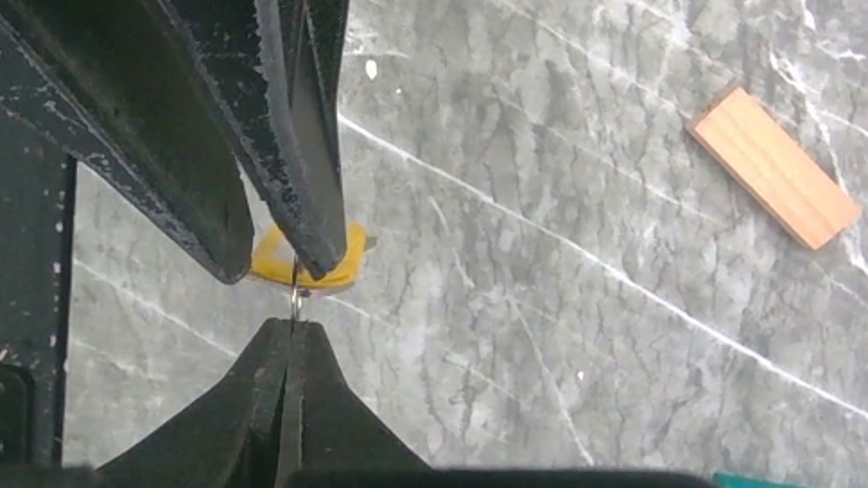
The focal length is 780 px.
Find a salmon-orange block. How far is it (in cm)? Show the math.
Pixel: (773, 165)
Opposite edges: (711, 104), (838, 236)
Apparent span = sqrt((838 - 711)^2 + (236 - 104)^2) = 183 px
True span: about 7.8 cm
Distance = focal length * true span / apparent span = 780 * 7.8 / 183 = 33.2 cm
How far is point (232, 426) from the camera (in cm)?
9.1
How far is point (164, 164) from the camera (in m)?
0.119
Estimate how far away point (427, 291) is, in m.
0.366
